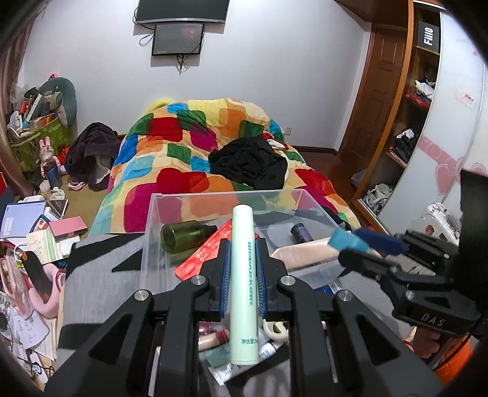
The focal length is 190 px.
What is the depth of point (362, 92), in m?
1.696
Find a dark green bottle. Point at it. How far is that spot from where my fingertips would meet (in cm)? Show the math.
Where the fingertips would meet: at (244, 245), depth ≈ 13.1 cm
Dark green bottle: at (182, 236), depth ≈ 23.7 cm
Forward = object depth - fingertip depth = 23.7 - 13.1 = 10.6 cm
Right of the fingertips ≈ -8.3 cm
Down from the fingertips ≈ 1.8 cm
Distance = sqrt(forward^2 + right^2 + down^2) = sqrt(10.6^2 + (-8.3)^2 + 1.8^2) = 13.6 cm
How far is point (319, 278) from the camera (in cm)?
20.6
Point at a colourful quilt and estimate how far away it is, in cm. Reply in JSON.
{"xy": [163, 156], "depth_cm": 61.7}
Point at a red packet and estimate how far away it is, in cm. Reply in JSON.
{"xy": [190, 267], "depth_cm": 23.2}
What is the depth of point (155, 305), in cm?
6.3
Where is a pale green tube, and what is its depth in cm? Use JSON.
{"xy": [244, 347], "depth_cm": 7.0}
